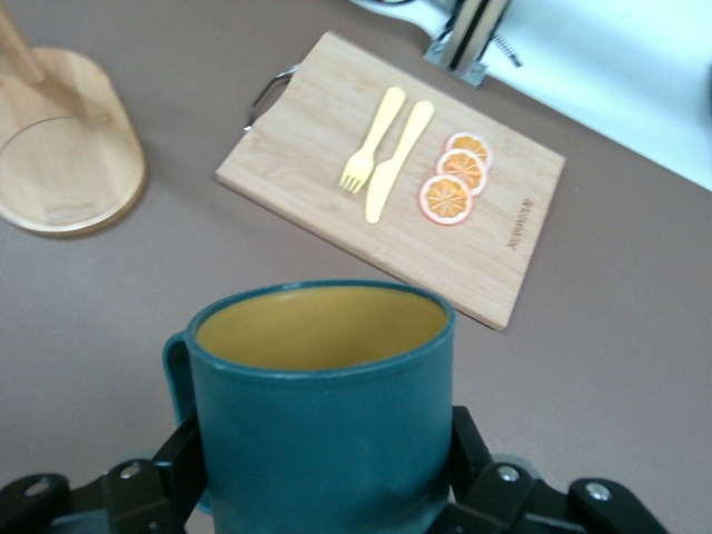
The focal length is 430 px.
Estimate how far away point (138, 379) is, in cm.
36.4
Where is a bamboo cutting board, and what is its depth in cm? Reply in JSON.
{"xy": [285, 166], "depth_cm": 44.4}
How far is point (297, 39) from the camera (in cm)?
52.8
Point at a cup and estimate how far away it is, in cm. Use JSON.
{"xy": [317, 383], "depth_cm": 9.7}
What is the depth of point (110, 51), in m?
0.474
